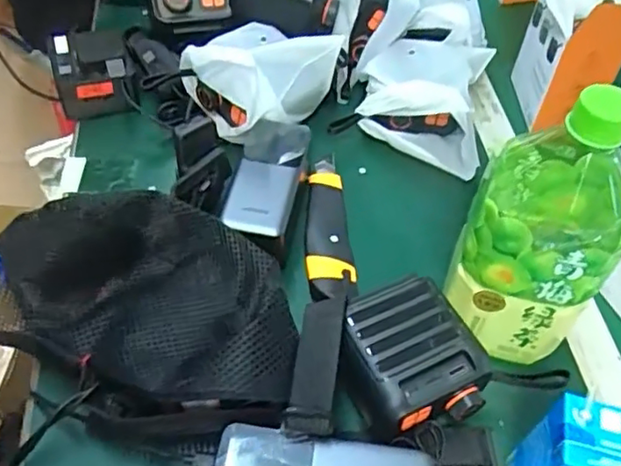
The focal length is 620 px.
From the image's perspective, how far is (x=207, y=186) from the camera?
51.5 centimetres

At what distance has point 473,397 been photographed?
0.405 m

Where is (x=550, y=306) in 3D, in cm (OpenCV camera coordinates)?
(15.6, 4.8, 39.5)

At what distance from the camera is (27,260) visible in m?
0.455

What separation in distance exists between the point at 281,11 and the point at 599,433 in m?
0.452

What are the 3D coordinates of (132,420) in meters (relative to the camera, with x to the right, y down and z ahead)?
(-0.110, 0.117, 0.385)

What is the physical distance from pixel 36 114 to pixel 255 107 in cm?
109.1

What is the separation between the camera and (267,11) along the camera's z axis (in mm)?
589

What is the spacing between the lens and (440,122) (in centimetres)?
59.4

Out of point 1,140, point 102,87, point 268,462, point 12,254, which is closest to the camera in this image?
point 268,462

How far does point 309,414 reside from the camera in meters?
0.364

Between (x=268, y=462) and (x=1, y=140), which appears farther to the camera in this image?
(x=1, y=140)

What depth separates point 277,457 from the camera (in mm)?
361

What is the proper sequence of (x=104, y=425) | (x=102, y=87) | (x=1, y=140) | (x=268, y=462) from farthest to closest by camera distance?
(x=1, y=140) → (x=102, y=87) → (x=104, y=425) → (x=268, y=462)

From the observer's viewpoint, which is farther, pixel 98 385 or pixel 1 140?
pixel 1 140

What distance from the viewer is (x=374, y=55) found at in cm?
59.9

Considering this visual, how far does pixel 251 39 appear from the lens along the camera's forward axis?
1.910 feet

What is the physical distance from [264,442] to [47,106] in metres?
1.247

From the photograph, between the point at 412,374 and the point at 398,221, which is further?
the point at 398,221

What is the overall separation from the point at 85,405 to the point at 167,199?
15.8cm

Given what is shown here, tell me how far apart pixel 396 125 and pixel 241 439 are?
13.19 inches

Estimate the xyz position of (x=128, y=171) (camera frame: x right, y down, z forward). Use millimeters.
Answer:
(-170, -57, 584)

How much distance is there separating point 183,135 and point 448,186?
25.3cm
